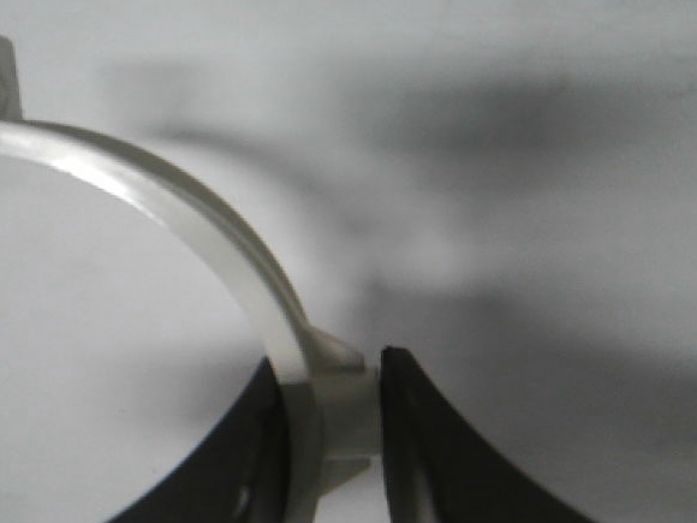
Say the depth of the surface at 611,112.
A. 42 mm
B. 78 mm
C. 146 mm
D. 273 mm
C.
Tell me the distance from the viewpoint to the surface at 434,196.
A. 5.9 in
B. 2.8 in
A.
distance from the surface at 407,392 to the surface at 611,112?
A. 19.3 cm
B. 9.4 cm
B.
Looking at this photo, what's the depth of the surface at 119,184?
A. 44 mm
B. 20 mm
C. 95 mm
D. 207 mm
C.
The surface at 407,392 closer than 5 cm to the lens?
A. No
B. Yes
A.
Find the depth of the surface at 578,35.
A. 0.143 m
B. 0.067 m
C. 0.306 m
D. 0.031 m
A.
